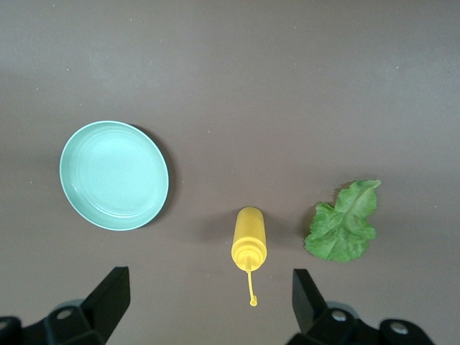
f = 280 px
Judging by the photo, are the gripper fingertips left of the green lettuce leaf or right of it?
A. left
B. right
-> A
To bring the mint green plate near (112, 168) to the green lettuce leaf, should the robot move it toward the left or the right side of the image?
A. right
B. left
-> A
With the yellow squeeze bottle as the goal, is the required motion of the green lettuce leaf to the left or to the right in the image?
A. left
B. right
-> A
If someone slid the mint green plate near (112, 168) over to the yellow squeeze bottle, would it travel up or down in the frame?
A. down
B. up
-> A
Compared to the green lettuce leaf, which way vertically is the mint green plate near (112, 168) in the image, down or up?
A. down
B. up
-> B
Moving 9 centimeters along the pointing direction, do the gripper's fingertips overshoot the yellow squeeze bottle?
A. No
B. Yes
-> A
